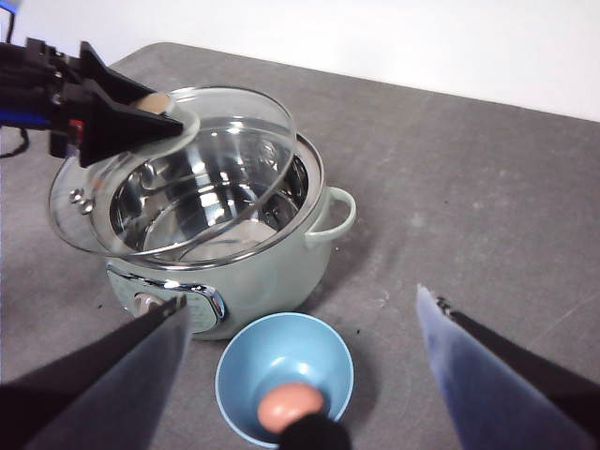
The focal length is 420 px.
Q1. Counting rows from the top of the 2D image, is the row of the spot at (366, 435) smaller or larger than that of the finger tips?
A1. larger

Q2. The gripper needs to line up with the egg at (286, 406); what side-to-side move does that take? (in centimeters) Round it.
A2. 2 cm to the left

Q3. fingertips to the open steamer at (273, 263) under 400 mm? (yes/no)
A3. yes

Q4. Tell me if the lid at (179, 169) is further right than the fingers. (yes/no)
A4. no

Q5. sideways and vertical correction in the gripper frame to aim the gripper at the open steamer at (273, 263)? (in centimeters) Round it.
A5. 3 cm to the left; 10 cm down

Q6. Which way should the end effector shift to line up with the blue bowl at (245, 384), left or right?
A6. left

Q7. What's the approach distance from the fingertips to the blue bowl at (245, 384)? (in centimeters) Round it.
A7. 20 cm

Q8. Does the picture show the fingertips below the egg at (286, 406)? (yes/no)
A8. no

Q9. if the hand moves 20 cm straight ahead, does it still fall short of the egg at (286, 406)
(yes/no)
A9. no

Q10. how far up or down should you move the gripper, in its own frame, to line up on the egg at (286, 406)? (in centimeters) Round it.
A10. 21 cm down

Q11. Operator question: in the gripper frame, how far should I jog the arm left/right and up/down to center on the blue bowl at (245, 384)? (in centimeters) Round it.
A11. 6 cm to the left; 21 cm down

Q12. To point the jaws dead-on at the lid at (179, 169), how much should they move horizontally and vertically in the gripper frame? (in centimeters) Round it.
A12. 15 cm to the left; 5 cm down

